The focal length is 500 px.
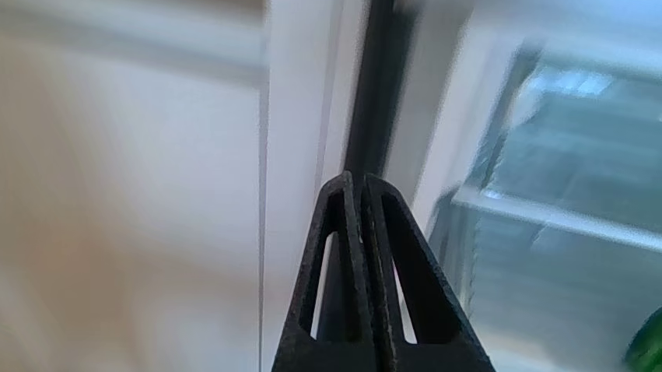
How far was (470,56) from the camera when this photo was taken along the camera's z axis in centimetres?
39.9

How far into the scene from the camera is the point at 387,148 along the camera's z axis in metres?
0.45

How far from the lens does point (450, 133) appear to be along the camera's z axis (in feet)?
1.45

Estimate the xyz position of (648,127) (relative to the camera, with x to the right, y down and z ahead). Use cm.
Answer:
(26.9, -5.0, 43.2)

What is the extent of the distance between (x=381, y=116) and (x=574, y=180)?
20.3 cm

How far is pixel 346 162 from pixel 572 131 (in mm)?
200

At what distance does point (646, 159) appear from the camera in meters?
0.46

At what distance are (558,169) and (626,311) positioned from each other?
0.16m

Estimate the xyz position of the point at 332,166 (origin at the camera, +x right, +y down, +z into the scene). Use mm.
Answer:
(1, -16, 437)

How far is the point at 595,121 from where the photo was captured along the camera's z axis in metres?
0.44

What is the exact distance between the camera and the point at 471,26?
0.38 m

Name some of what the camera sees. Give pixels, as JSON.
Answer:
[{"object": "open fridge drawer", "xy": [595, 229]}]

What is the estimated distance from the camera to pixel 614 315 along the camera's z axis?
49.4cm

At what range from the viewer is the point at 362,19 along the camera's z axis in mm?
351
